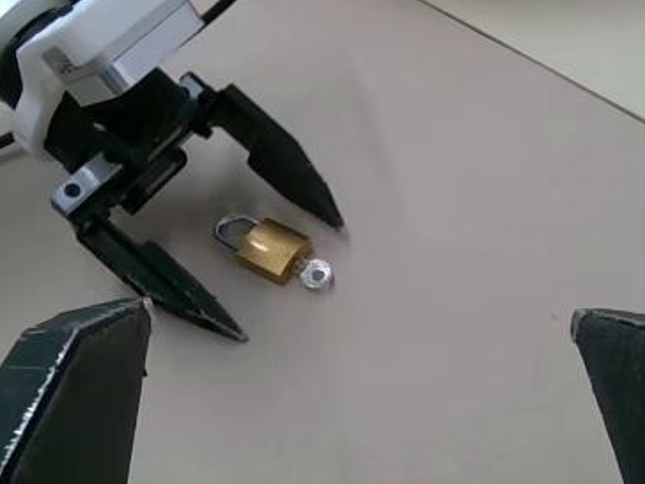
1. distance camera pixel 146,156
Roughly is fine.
0.26 m
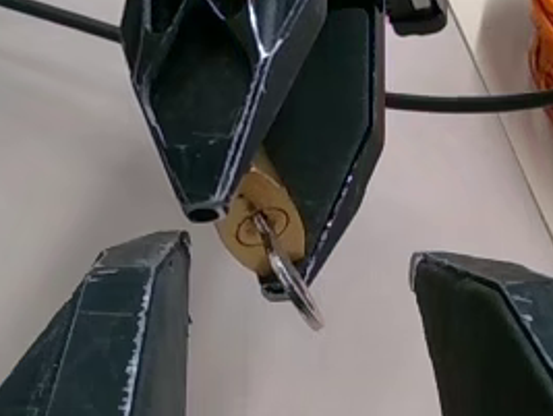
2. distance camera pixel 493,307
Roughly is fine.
0.09 m
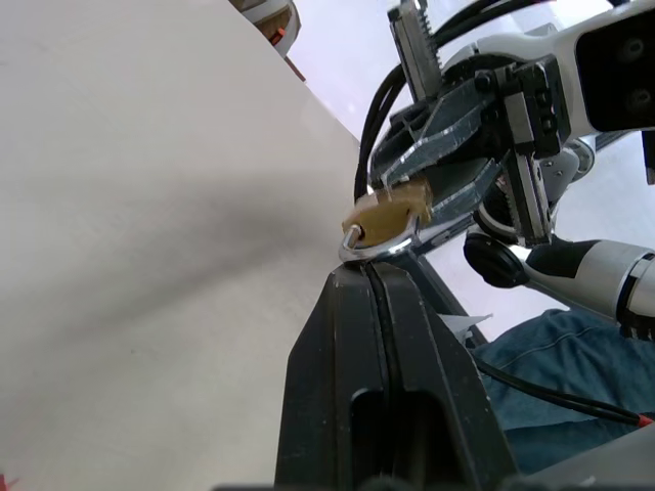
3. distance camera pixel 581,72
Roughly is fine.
0.16 m
